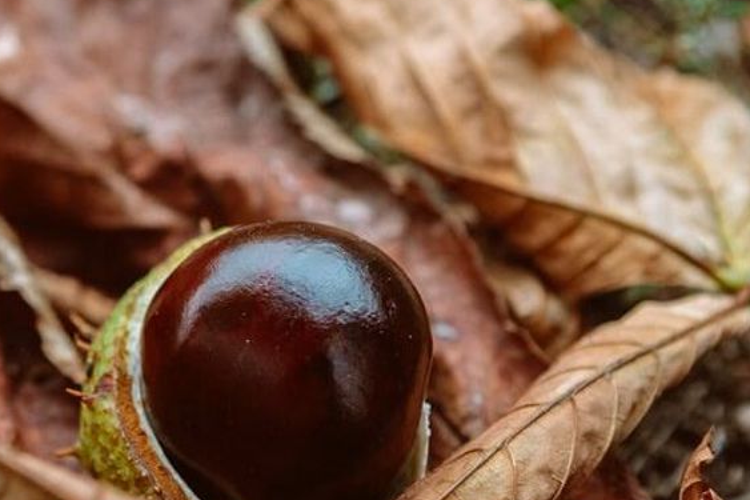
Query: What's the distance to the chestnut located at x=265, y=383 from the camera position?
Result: 19.7 cm.
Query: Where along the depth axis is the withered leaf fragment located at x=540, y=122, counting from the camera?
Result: 25.2 cm.
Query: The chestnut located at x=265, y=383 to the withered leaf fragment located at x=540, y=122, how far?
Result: 7.5 cm.
